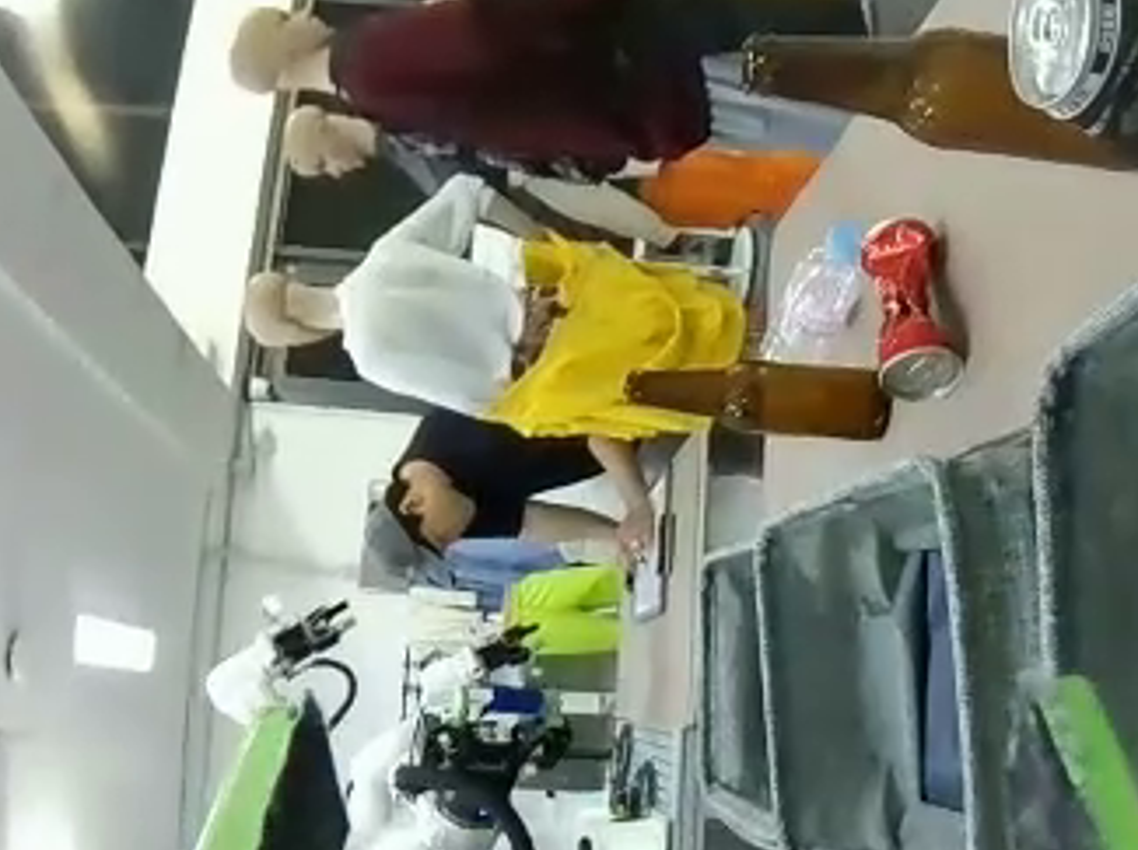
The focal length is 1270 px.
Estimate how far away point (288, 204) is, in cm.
558.9
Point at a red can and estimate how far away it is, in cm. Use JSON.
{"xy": [922, 358], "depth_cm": 77.7}
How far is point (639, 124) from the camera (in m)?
2.471
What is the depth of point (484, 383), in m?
2.832
